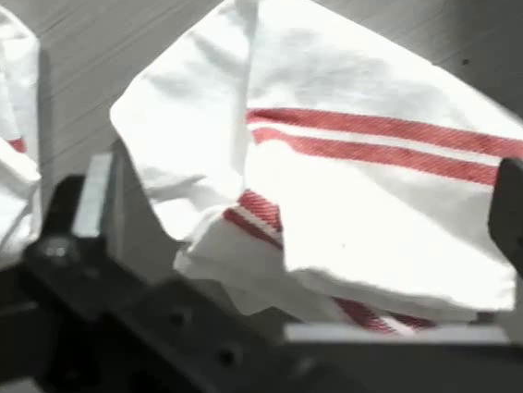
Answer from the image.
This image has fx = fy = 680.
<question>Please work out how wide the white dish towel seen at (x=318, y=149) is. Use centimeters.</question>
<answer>21.9 cm.</answer>
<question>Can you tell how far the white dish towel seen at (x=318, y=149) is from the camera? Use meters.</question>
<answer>0.349 m.</answer>
